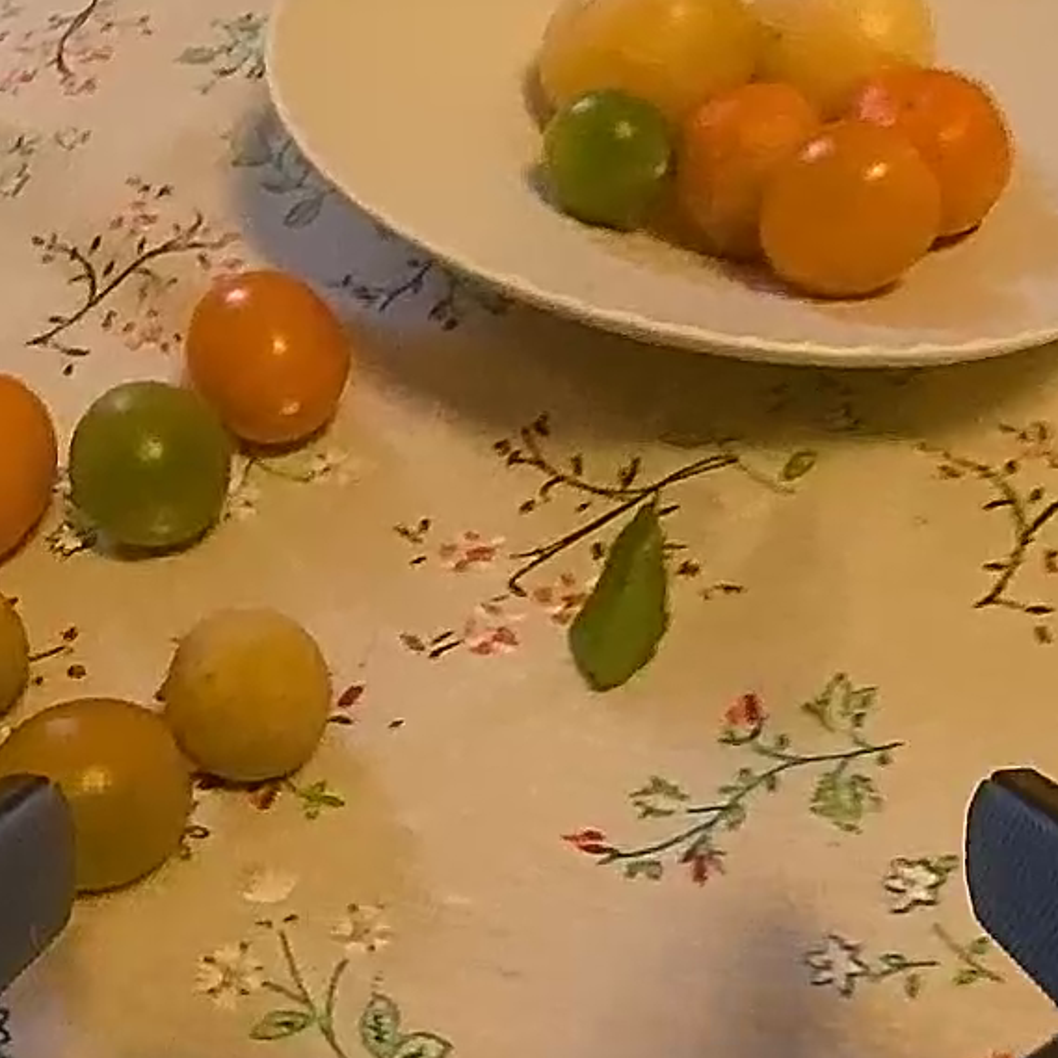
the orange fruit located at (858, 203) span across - 0.04 metres.
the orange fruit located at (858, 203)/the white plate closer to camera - The orange fruit.
